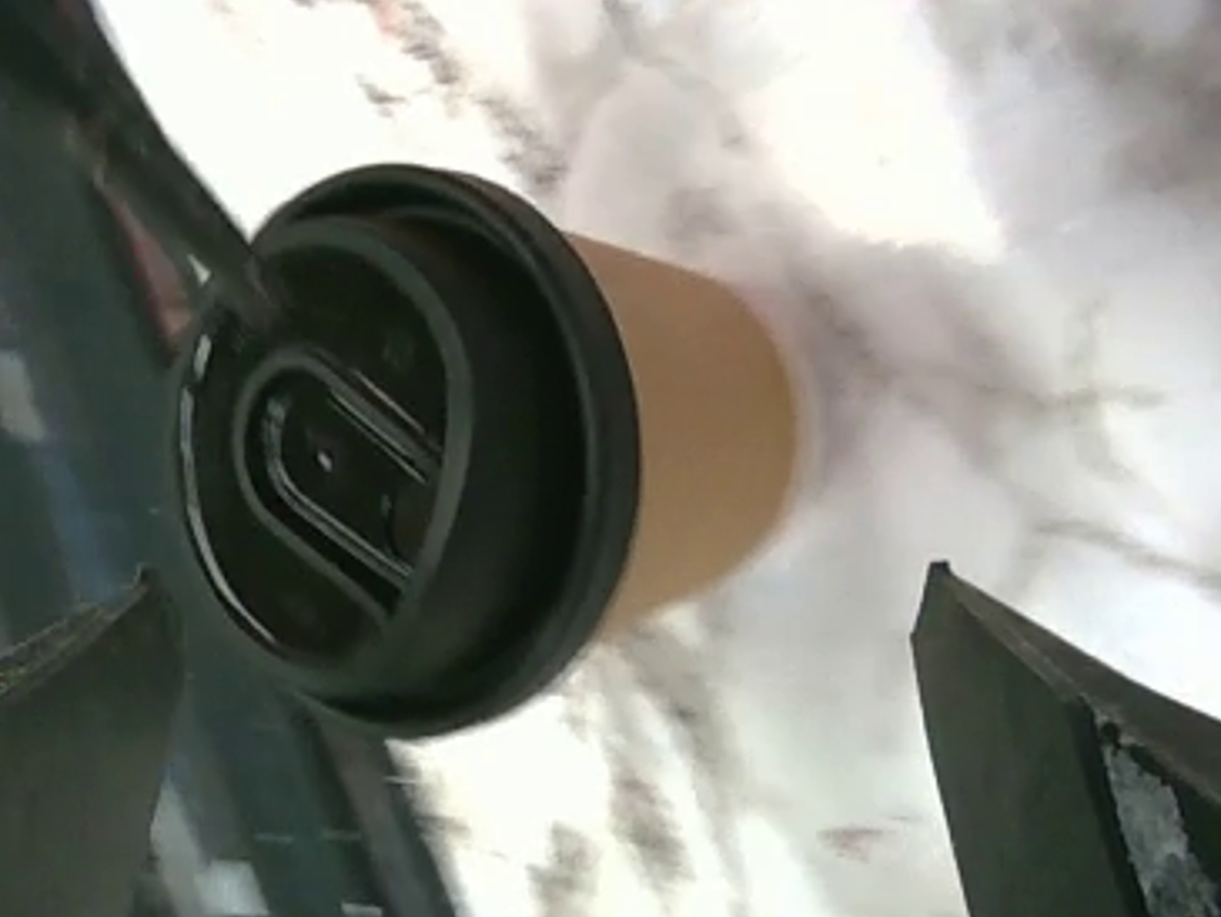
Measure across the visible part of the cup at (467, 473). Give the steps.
Physical span ~ 7.8 cm
Opposite edges: (360, 725), (569, 236)
Span in pixels = sqrt((569 - 360)**2 + (725 - 236)**2) = 532 px
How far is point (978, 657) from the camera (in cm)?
12.9
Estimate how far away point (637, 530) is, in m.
0.19
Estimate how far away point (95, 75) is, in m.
0.12
